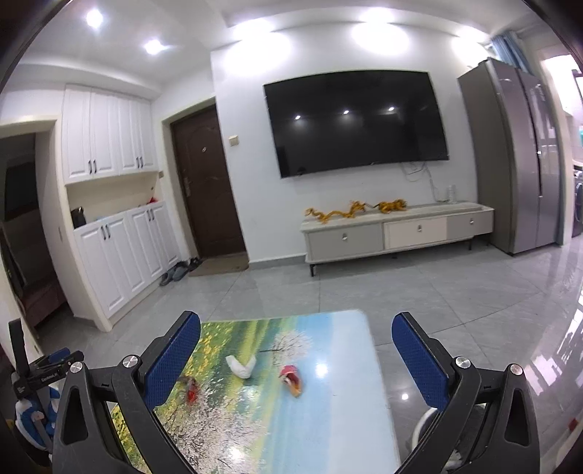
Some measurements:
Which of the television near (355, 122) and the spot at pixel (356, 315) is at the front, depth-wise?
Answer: the spot at pixel (356, 315)
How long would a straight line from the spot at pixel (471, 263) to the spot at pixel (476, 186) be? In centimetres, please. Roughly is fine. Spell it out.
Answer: eighty-nine centimetres
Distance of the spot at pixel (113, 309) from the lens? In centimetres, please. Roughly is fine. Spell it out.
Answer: one hundred fifty-two centimetres
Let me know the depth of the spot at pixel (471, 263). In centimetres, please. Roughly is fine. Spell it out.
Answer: one hundred forty-three centimetres
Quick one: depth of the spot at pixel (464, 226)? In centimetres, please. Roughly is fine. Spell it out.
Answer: one hundred fifty-six centimetres
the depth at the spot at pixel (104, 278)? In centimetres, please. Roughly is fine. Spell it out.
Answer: one hundred forty-seven centimetres
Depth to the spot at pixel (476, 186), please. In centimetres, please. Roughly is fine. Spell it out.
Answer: one hundred sixty-eight centimetres
